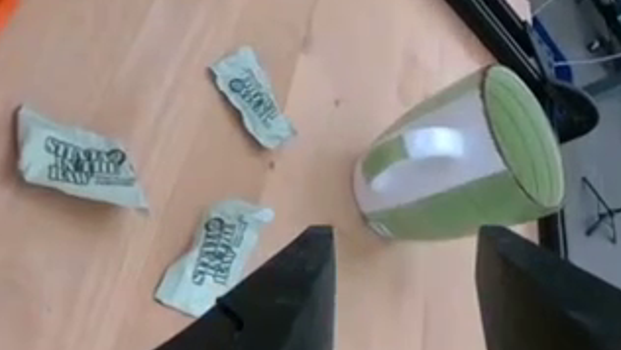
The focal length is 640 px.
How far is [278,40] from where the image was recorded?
38.4 cm

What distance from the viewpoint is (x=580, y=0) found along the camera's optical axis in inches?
164.70

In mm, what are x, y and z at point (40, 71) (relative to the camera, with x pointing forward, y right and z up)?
(262, -110, 42)

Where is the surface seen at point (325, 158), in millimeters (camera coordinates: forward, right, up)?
(380, 9, 10)

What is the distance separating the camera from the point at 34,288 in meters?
0.23

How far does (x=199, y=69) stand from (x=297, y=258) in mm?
252

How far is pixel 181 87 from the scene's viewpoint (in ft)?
1.03

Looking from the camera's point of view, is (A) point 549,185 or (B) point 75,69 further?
(A) point 549,185

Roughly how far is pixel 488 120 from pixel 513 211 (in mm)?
53

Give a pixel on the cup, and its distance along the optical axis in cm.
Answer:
(466, 179), 32.3 cm

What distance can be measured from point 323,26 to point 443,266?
18.3 centimetres

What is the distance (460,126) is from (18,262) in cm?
20.8

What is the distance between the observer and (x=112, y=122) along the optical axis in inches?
11.01

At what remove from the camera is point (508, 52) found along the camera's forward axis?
63.0 cm

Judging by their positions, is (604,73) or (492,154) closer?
(492,154)

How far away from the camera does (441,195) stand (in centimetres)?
33.6

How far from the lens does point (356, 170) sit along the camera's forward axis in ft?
1.27

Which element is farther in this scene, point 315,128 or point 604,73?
point 604,73
